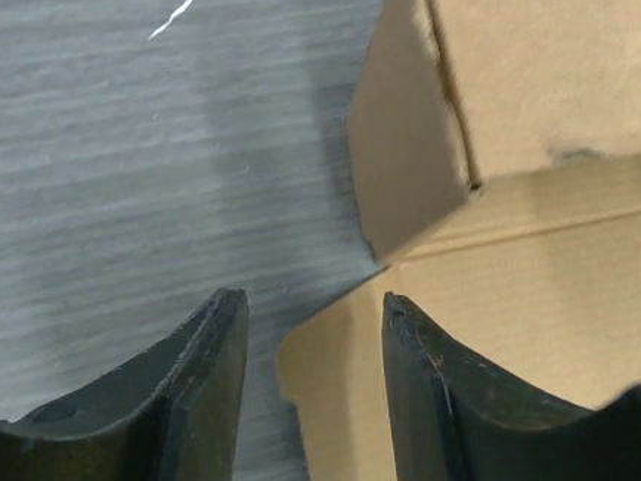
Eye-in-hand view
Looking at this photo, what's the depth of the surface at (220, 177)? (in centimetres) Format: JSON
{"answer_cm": 18.1}
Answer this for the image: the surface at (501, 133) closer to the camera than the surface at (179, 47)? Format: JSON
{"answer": true}
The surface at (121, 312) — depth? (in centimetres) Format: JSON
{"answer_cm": 17.1}
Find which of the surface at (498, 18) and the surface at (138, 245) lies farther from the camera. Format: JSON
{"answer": "surface at (138, 245)"}
